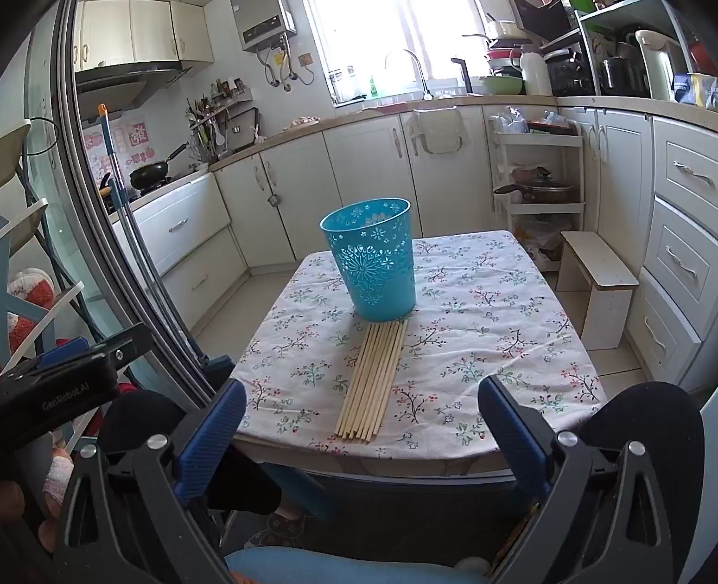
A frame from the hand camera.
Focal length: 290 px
the surface at 365,437 vs the surface at 301,149, which is further away -> the surface at 301,149
Which one is closer to the lens, the surface at 296,212 or the surface at 517,399, in this image? -> the surface at 517,399
Which is farther away in this picture, the surface at 308,143 or the surface at 309,388? -> the surface at 308,143
Camera distance of the surface at 463,87? -> about 4.2 ft
Let me check the distance from the surface at 308,143 to the surface at 309,388. -> about 4.0 ft
